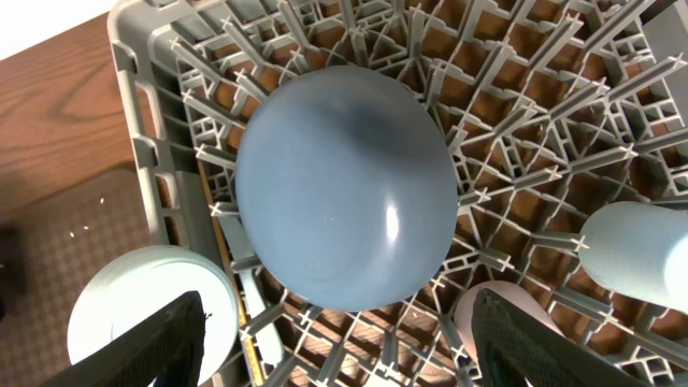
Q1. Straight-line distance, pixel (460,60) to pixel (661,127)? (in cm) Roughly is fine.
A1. about 19 centimeters

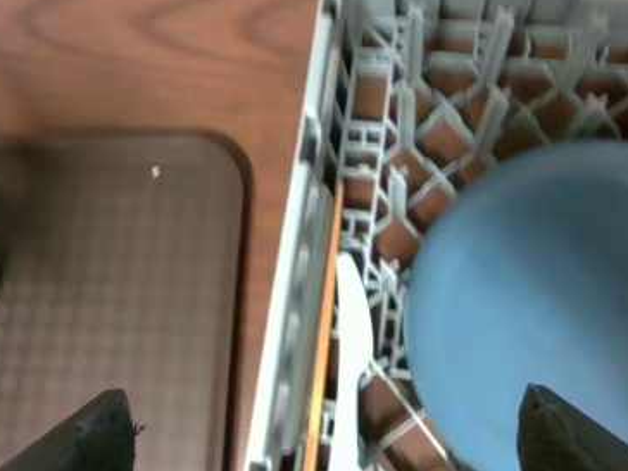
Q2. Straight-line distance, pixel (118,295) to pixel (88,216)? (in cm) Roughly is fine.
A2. about 7 centimeters

